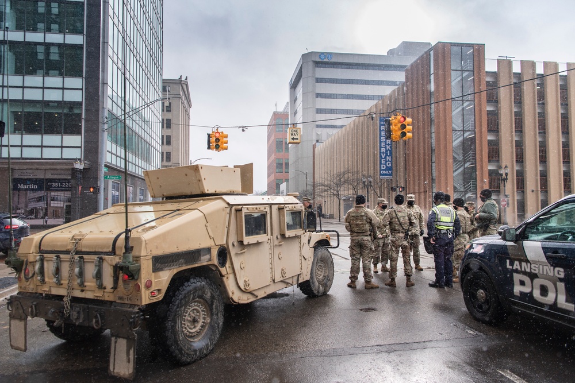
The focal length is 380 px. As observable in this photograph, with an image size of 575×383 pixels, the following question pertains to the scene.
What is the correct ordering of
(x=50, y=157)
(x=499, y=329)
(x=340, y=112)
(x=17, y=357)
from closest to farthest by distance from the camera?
(x=17, y=357) → (x=499, y=329) → (x=50, y=157) → (x=340, y=112)

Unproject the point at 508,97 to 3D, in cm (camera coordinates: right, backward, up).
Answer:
(1824, -3117, 780)

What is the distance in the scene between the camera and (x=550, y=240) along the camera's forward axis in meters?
4.16

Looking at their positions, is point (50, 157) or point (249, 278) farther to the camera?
point (50, 157)

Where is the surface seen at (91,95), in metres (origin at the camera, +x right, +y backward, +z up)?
(-13.44, -25.88, 6.59)

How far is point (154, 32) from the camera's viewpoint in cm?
4128

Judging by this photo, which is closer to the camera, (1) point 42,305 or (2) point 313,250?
(1) point 42,305

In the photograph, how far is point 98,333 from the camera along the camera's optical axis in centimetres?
484

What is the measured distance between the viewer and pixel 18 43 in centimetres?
2514

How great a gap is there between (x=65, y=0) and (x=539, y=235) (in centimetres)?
3130

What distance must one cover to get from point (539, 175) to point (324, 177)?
33.6 meters

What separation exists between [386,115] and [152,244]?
128 feet

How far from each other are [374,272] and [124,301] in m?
6.99

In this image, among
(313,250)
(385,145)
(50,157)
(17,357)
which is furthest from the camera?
(385,145)

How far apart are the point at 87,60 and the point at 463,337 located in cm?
2855

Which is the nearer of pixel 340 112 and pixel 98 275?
pixel 98 275

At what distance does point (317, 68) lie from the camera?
74875 mm

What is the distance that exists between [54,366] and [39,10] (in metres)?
29.5

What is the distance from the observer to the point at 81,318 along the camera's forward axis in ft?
12.1

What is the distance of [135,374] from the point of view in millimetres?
3795

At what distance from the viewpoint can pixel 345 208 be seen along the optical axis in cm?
5241

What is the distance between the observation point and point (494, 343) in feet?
14.9

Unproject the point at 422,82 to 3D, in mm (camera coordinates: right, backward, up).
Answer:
(11619, -32469, 9364)
